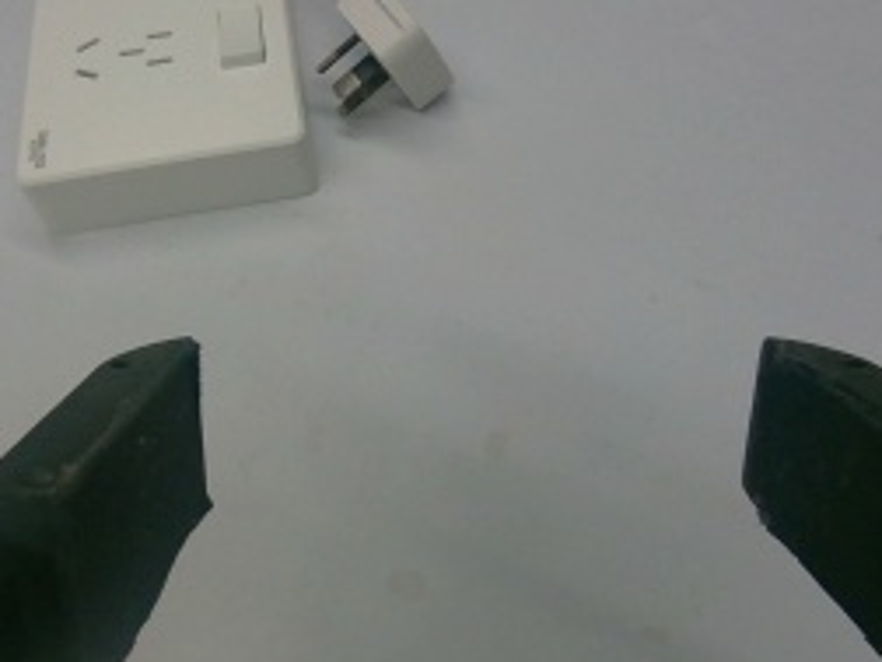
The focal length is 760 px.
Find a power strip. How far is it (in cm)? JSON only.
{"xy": [166, 127], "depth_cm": 22.7}
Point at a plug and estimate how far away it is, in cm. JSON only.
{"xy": [404, 61], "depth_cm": 23.7}
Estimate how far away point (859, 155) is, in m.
0.24
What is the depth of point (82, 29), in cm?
25.3
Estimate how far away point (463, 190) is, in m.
0.24
